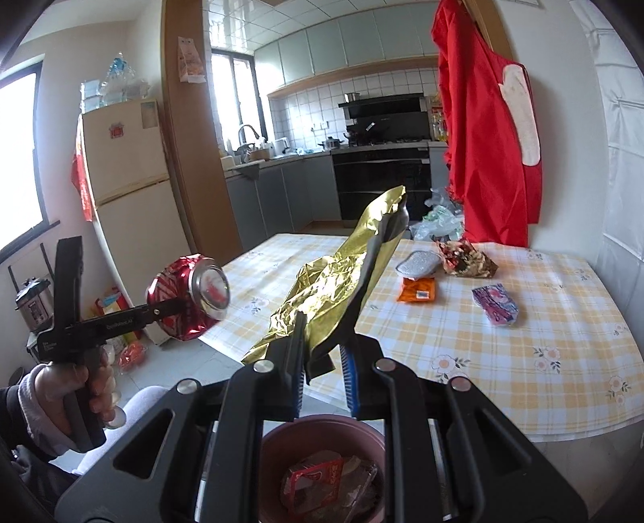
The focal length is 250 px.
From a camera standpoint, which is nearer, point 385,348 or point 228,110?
point 385,348

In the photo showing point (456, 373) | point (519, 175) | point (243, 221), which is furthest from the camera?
point (243, 221)

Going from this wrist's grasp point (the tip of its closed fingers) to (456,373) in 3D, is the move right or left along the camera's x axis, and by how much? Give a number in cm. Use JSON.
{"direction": "right", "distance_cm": 20.5}

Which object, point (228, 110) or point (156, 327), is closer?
point (156, 327)

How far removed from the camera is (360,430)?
14.34 inches

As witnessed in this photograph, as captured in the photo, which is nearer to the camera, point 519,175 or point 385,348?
point 385,348

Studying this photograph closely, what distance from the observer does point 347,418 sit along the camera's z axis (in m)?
0.386

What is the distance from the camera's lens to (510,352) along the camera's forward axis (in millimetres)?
308

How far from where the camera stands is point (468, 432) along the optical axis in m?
0.046

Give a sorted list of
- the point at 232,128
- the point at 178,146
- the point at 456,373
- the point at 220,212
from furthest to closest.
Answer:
1. the point at 232,128
2. the point at 220,212
3. the point at 178,146
4. the point at 456,373

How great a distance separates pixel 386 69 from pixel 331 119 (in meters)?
0.898

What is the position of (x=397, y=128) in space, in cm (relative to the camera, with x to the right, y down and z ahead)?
(75.2, -131.3, 219.8)

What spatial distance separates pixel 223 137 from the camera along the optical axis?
222.6 centimetres

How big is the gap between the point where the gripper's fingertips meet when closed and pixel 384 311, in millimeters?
389

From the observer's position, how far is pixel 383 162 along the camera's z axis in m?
2.038

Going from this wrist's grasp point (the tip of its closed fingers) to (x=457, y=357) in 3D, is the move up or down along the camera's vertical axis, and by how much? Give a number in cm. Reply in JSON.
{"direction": "down", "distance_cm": 12.6}

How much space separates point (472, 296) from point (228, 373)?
3.370 ft

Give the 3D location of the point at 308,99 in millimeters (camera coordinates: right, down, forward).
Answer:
(-181, -1933, 2578)

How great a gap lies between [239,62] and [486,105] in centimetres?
302.5

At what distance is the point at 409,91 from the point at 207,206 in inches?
88.32

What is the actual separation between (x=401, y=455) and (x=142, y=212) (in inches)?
56.02

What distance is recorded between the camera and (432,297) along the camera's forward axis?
0.475m

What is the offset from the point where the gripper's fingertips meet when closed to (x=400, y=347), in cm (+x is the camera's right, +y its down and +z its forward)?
(13.2, 11.8, 26.3)

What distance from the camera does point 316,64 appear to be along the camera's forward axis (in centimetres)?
203.1

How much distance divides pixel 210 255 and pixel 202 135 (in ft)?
2.445

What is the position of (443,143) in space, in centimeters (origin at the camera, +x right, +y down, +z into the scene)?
(97.6, -92.2, 168.5)

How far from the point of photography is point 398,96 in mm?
2035
